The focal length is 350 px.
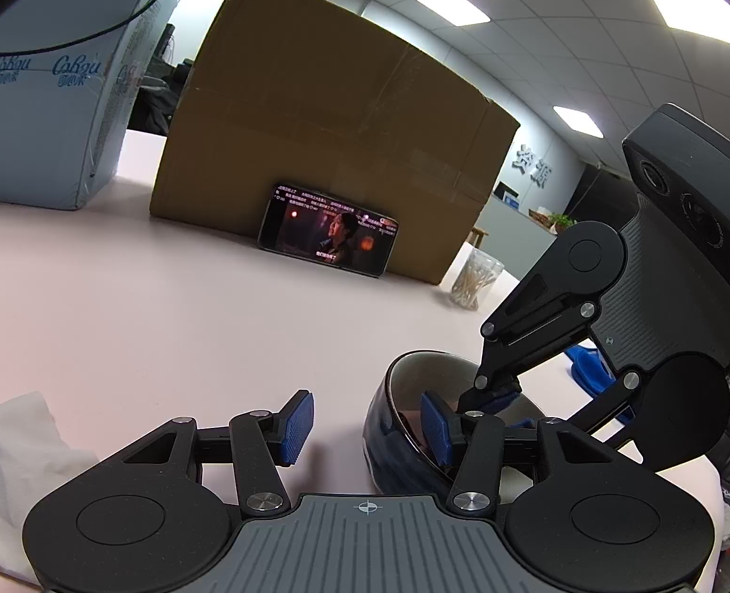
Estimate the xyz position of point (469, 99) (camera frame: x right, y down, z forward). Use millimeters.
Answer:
(139, -268, 408)

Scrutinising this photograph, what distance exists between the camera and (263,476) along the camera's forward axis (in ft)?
0.224

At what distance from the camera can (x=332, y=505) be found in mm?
60

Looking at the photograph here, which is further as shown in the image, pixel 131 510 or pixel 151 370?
pixel 151 370

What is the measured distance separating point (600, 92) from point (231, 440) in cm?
434.7

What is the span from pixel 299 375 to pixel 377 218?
26.5 centimetres

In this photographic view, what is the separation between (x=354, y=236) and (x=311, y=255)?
5.9cm

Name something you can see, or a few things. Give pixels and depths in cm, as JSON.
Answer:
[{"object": "bowl", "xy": [396, 440], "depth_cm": 12.7}, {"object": "phone", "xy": [328, 234], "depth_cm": 41.7}, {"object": "pale pink table", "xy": [179, 293], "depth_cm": 24.8}, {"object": "big cardboard box", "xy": [331, 142], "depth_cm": 37.8}]

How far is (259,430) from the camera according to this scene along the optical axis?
0.301ft

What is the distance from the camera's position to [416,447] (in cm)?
12.1

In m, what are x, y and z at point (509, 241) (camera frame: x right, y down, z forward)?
(1.509, -0.583, 3.458)

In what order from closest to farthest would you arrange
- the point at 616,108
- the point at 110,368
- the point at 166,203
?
the point at 110,368, the point at 166,203, the point at 616,108

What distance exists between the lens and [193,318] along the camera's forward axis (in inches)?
9.07

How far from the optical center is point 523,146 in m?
4.838

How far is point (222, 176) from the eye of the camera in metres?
0.352

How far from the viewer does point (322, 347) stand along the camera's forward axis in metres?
0.270

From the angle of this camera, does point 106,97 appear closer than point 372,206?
Yes

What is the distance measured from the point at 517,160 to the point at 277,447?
19.202 feet
